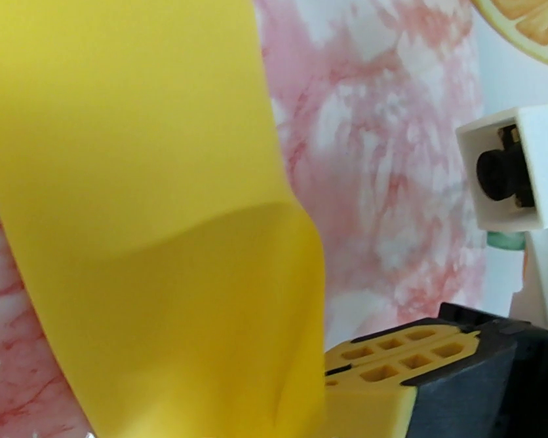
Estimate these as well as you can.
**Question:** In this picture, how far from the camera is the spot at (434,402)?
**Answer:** 102 millimeters

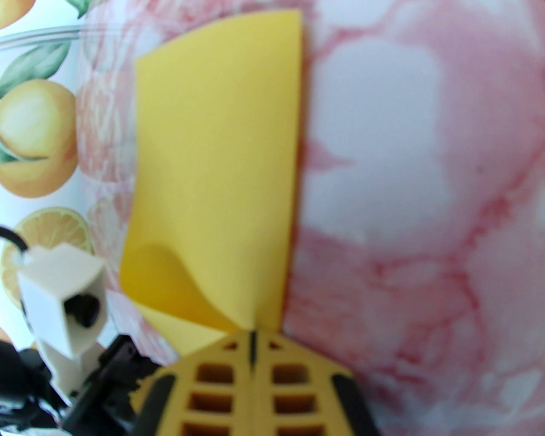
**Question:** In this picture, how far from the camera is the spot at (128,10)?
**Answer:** 152 millimeters

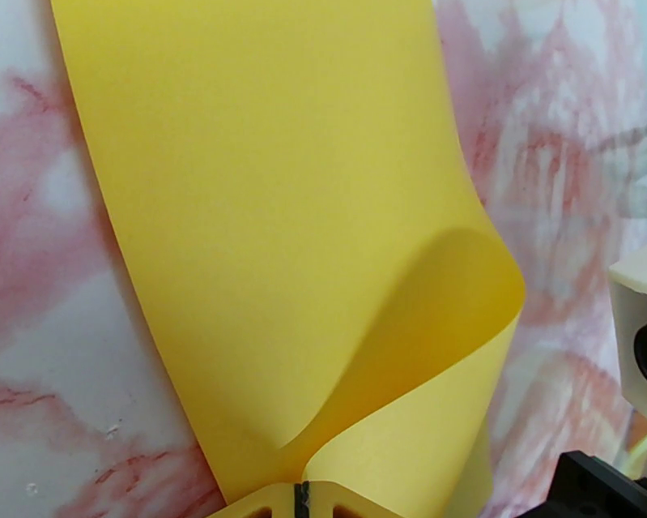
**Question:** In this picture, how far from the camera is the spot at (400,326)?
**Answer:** 115 millimeters

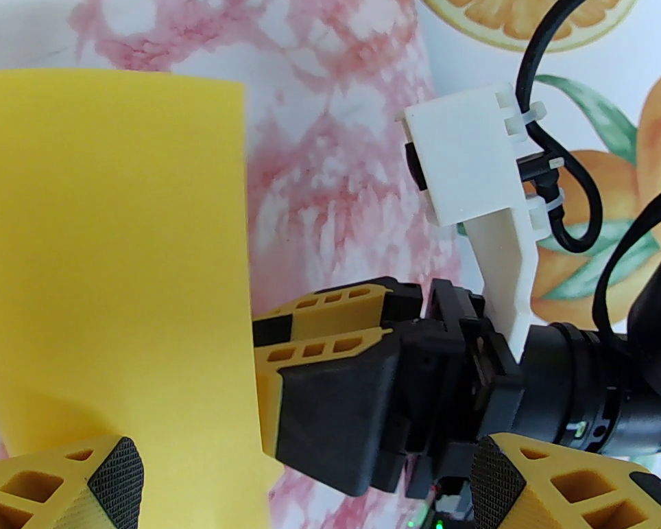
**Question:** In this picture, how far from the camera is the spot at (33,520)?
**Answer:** 54 millimeters

